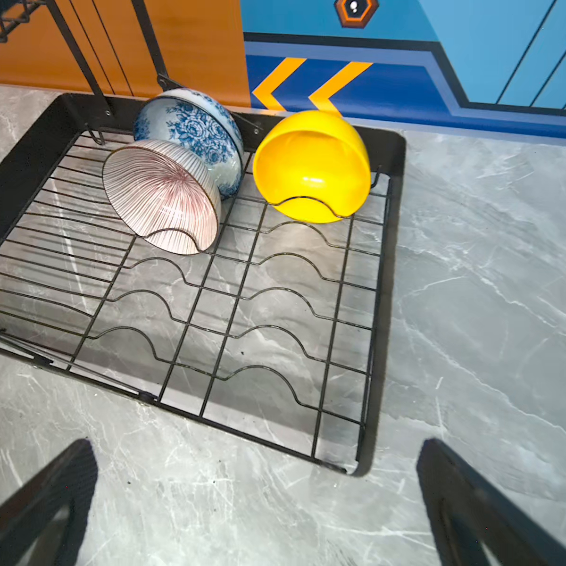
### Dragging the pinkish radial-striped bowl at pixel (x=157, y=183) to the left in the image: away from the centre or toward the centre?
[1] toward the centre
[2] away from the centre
2

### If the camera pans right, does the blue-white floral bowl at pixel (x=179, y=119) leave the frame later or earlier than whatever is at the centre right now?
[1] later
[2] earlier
2

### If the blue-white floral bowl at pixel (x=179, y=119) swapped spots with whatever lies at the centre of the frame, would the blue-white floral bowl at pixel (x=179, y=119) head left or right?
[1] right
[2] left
1

